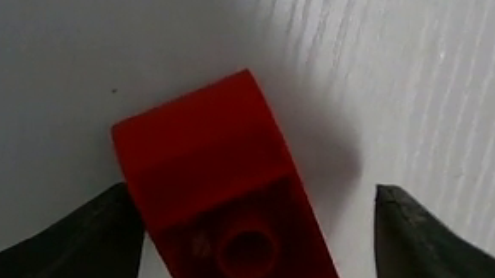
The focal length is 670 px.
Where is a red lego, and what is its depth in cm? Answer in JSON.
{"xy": [214, 183], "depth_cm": 13.1}
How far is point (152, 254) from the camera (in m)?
0.159
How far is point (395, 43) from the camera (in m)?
0.155
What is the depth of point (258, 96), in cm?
13.7
